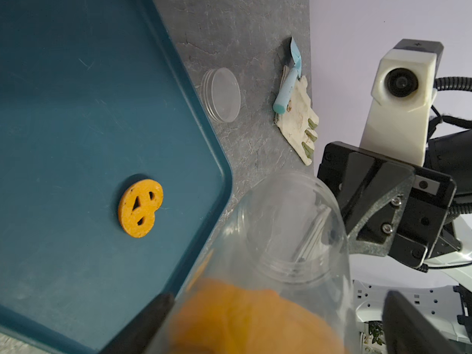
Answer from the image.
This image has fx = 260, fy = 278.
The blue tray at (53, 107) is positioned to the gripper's left.
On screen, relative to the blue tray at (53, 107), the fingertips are lower.
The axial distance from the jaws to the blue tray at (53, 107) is 10.3 cm.
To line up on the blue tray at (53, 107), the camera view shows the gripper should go up.
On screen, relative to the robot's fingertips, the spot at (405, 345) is lower.
